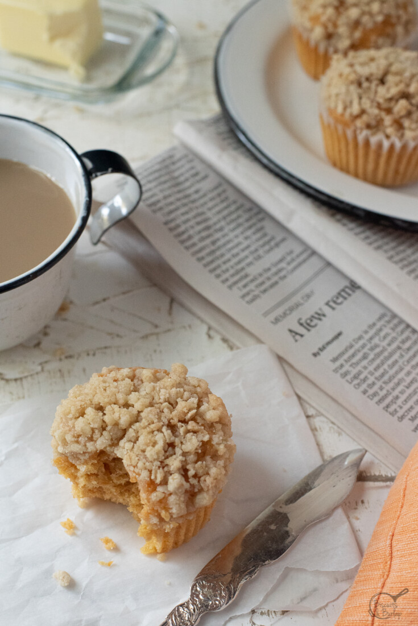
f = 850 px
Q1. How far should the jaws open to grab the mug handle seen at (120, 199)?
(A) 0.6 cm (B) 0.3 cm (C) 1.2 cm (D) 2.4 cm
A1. D

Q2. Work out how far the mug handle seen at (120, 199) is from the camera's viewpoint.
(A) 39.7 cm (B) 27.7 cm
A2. A

